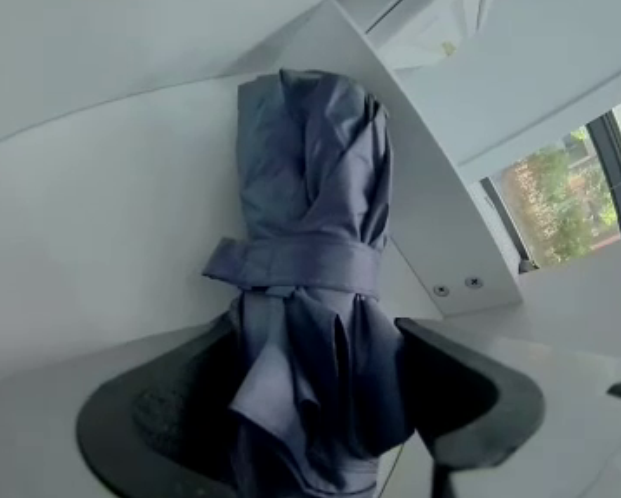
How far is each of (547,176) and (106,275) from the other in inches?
131.92

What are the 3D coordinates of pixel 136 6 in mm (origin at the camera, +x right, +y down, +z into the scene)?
(-77, -98, 70)

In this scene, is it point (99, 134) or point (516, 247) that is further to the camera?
point (516, 247)

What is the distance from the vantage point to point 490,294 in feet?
0.68

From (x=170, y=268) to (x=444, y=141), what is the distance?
115.9 centimetres

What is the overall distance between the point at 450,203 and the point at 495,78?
3.202ft

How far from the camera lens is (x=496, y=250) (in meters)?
0.18

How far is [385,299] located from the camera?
0.21 m

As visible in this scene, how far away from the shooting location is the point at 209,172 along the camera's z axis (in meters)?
0.14

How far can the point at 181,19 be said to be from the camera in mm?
93

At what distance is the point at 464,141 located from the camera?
929 mm

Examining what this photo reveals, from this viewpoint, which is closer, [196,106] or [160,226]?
[160,226]

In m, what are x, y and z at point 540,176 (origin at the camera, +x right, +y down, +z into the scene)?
(2.440, -0.676, 2.151)

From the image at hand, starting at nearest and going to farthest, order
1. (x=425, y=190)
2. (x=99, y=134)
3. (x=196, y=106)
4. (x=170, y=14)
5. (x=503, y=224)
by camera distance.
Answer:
(x=170, y=14)
(x=99, y=134)
(x=196, y=106)
(x=425, y=190)
(x=503, y=224)

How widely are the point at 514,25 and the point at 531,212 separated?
255.8 centimetres

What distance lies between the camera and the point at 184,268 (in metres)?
0.13

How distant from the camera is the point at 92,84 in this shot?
0.09 meters

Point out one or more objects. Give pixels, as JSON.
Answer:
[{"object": "umbrella", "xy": [307, 245]}]
